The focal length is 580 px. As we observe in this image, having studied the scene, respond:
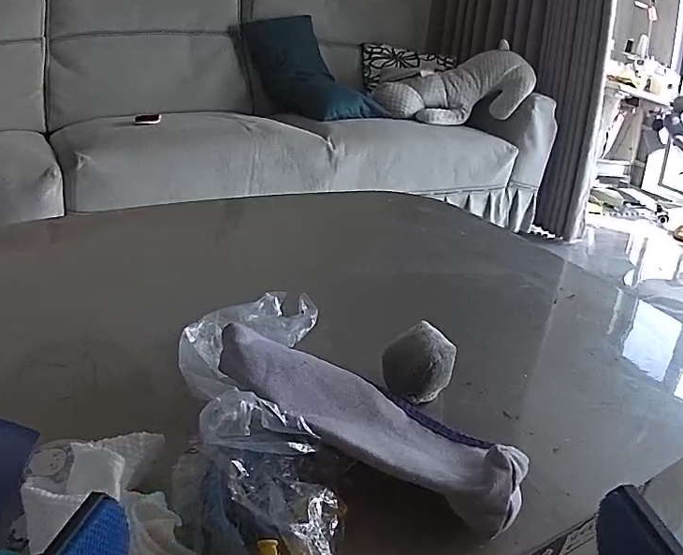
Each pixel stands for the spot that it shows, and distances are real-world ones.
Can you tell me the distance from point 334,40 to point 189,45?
59.3cm

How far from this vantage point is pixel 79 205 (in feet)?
4.13

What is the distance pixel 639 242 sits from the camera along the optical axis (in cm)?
256.7

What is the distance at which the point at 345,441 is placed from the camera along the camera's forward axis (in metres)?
0.28

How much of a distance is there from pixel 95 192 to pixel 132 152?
0.429 feet

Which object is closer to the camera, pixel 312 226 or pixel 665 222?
pixel 312 226

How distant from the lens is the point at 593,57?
1.98 metres

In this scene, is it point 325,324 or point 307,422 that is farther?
point 325,324

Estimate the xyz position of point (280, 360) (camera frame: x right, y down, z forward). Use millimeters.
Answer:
(-36, 48, 333)

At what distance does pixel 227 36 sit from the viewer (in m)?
1.94

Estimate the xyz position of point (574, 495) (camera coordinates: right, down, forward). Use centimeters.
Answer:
(14.2, 13.1, 31.3)

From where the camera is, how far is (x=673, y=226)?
2.85m

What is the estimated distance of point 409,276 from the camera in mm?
617

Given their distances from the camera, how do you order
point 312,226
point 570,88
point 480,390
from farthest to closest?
1. point 570,88
2. point 312,226
3. point 480,390

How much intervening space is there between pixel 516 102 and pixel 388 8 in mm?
813

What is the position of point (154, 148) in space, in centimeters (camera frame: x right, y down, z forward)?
(-45.4, -32.2, 133.5)

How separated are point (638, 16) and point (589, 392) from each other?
12.654 ft

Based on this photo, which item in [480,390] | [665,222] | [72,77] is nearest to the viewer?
[480,390]

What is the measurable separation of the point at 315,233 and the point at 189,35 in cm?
148.7

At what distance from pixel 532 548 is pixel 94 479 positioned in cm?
22.9

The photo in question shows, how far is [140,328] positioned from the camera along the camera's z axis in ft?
1.50

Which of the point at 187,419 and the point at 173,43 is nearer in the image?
the point at 187,419

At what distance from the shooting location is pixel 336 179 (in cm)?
161.4
